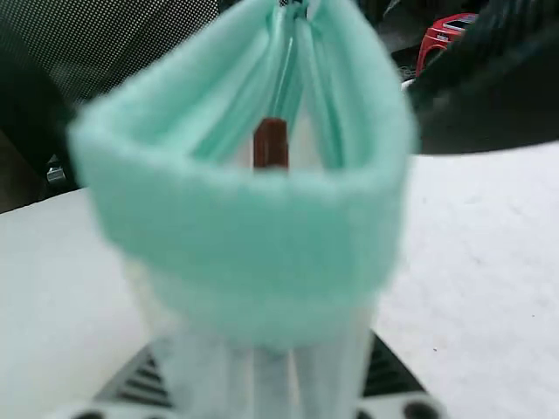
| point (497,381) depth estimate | 222mm. |
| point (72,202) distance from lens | 430mm. |
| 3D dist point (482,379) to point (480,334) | 30mm. |
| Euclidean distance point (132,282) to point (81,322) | 46mm. |
